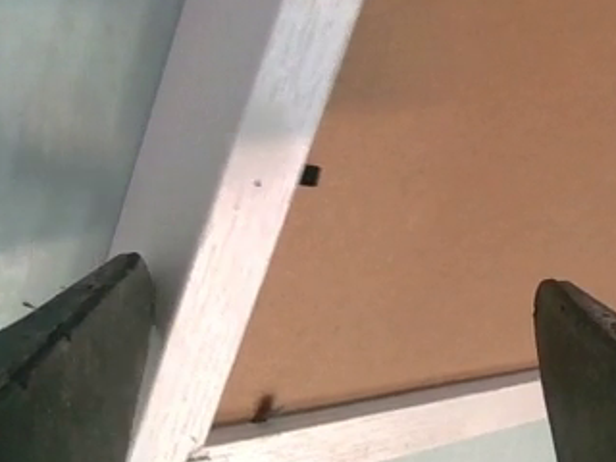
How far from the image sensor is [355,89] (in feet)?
0.557

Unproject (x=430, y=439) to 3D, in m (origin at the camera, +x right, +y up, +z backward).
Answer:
(0.037, -0.063, -0.252)

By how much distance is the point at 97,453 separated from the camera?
11.7cm

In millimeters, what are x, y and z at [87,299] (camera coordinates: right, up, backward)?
(-33, -10, -128)

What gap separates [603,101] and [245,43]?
5.30 inches

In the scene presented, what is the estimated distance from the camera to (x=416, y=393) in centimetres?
24.1

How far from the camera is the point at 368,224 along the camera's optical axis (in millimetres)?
193

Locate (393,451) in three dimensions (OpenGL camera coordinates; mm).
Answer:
(25, -64, -241)

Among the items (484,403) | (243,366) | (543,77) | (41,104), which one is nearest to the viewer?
(41,104)

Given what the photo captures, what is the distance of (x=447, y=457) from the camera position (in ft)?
0.990

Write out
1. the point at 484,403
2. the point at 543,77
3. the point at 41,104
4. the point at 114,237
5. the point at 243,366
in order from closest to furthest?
1. the point at 41,104
2. the point at 114,237
3. the point at 243,366
4. the point at 543,77
5. the point at 484,403

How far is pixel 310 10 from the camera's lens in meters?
0.144

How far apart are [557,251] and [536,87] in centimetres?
6.6

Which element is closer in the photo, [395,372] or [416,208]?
[416,208]

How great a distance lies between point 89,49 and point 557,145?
13.9 centimetres

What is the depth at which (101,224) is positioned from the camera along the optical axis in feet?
0.528

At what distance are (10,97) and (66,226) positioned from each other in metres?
0.028

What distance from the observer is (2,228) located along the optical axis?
148 mm

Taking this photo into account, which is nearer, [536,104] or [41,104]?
[41,104]

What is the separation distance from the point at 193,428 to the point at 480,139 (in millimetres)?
98

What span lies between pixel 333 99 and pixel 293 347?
0.204 ft

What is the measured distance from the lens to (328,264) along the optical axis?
190 mm

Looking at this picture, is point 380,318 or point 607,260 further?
point 607,260
